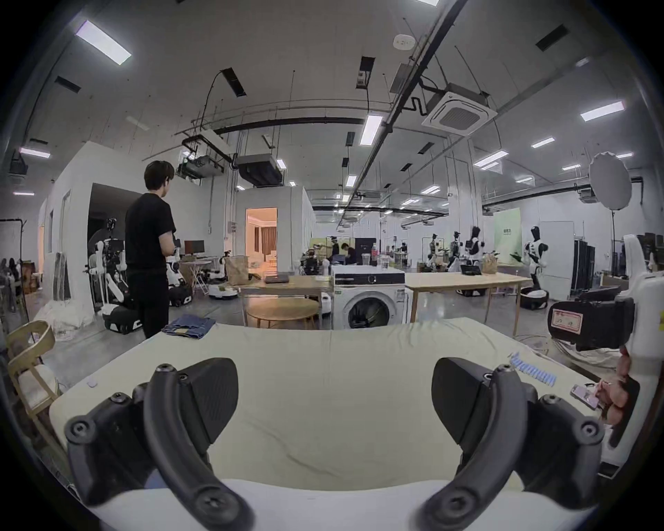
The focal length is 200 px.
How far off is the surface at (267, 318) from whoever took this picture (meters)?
1.620 m
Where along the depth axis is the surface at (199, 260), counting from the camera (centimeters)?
424.8 cm
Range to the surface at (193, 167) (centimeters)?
413.8 cm
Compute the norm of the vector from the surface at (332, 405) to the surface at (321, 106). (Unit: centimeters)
485.6 cm
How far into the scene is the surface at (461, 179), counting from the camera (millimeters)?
5438 mm
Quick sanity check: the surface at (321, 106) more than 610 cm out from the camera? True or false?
false
